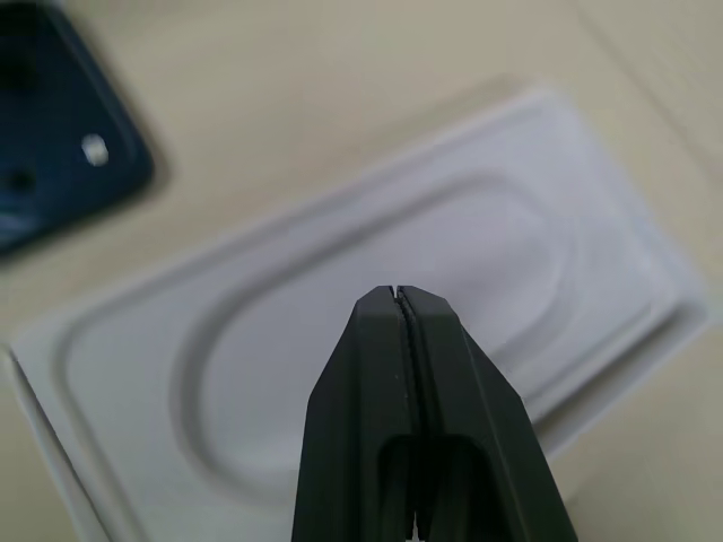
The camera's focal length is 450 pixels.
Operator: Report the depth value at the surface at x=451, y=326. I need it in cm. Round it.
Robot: 7 centimetres
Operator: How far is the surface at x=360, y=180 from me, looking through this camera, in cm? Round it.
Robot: 15 centimetres
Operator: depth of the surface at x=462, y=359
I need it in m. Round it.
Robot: 0.07 metres
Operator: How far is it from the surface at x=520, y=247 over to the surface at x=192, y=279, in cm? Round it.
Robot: 10 centimetres
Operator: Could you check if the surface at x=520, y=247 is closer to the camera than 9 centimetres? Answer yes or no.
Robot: No
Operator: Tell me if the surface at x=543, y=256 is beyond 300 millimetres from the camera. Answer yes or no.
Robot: No
